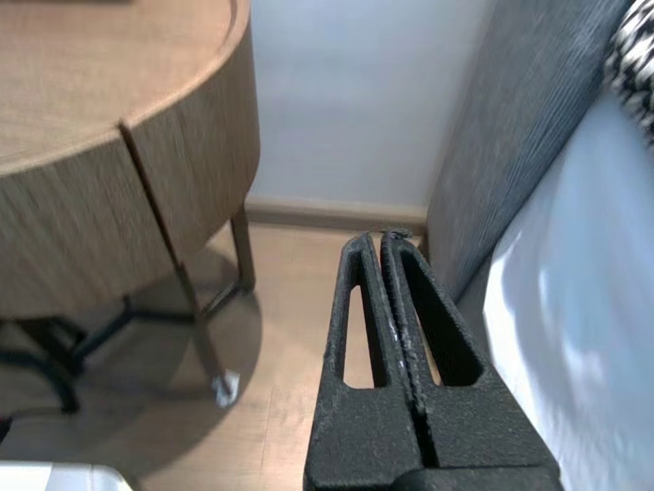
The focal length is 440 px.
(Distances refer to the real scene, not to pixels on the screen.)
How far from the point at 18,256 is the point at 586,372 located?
433 mm

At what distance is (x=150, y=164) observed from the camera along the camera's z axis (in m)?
0.303

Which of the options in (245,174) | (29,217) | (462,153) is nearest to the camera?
(29,217)

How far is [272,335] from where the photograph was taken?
995mm

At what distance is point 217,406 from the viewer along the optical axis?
0.879 metres

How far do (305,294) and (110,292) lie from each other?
2.375ft

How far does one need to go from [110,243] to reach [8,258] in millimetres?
66

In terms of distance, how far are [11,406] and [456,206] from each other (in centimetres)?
85.0

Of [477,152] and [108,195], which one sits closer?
[108,195]

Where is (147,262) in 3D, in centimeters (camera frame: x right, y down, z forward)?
(-15.3, 1.5, 37.0)

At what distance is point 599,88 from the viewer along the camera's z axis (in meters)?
0.323

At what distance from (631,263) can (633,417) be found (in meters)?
0.106

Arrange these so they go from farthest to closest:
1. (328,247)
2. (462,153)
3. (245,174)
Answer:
(328,247) → (462,153) → (245,174)

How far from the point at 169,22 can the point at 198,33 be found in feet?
0.107

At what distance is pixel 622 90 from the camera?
279mm

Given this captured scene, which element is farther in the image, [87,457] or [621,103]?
[87,457]

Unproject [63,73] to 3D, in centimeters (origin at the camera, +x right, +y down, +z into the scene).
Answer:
(-19.1, -12.5, 31.1)

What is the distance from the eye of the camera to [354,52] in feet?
2.126

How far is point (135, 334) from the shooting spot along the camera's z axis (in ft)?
3.121

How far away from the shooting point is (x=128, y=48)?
32.9cm

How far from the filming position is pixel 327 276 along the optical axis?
109.8cm

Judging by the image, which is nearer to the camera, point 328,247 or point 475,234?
point 475,234

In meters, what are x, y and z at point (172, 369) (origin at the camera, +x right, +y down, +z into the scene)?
(-0.325, 0.260, 0.916)
